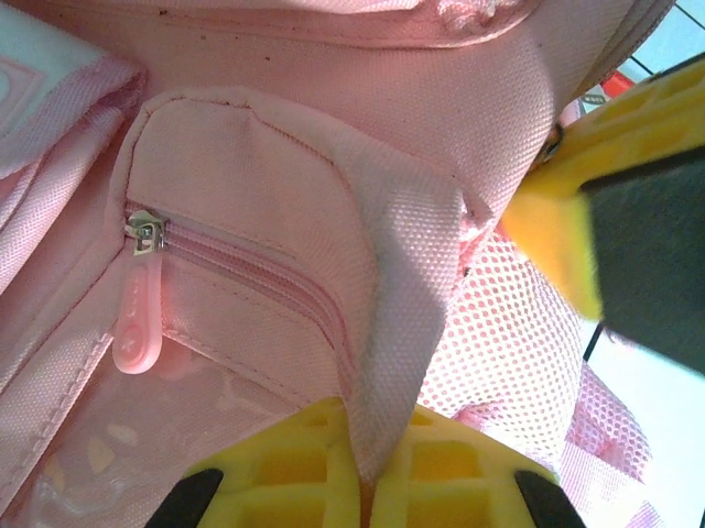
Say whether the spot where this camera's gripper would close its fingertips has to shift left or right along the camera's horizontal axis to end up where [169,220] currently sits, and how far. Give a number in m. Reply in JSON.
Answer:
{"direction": "left", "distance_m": 0.055}

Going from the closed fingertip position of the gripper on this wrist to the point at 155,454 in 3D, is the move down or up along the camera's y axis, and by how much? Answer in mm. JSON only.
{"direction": "down", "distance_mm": 24}

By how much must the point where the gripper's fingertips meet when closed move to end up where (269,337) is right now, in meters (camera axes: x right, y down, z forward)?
(-0.024, -0.014, 0.028)

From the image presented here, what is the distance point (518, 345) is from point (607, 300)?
3.8cm

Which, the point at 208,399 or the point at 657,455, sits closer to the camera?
the point at 208,399

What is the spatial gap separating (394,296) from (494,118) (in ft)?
0.171

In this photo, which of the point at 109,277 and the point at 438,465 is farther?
the point at 109,277

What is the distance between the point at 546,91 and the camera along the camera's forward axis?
9.8 cm

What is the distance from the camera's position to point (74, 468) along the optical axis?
0.136 metres

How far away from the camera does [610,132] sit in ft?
0.310

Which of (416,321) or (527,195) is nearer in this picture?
(416,321)

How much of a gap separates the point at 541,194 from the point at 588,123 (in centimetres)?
2.8

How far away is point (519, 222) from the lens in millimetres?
107

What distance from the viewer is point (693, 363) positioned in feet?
0.282

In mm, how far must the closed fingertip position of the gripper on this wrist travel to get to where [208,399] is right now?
59

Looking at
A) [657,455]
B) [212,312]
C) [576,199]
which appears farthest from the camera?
[657,455]

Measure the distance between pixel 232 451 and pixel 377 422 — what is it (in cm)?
2.4

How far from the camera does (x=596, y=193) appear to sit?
78mm

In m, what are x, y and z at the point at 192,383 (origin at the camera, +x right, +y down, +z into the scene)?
(-0.049, 0.036, 0.134)

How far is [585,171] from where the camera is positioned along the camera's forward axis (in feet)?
0.292

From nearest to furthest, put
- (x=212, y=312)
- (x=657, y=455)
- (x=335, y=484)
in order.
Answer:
1. (x=335, y=484)
2. (x=212, y=312)
3. (x=657, y=455)

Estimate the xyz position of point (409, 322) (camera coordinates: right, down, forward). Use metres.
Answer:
(0.010, 0.009, 0.073)

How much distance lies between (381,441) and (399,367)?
0.012 m

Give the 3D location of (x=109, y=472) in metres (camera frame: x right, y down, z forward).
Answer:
(-0.075, 0.064, 0.134)

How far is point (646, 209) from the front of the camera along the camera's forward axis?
7.3 cm

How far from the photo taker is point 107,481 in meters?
0.134

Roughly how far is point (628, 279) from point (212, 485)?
0.083m
